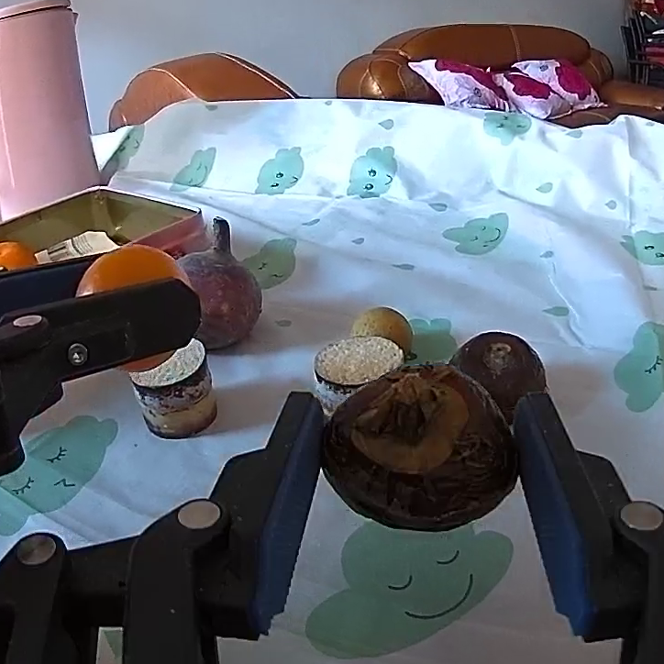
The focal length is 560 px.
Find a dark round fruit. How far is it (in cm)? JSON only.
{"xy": [420, 448], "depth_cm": 10.6}
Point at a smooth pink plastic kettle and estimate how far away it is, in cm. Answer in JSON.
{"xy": [18, 54], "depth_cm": 40.4}
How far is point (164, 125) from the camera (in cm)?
56.1
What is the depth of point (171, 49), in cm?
228.1
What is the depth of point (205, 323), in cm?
24.5
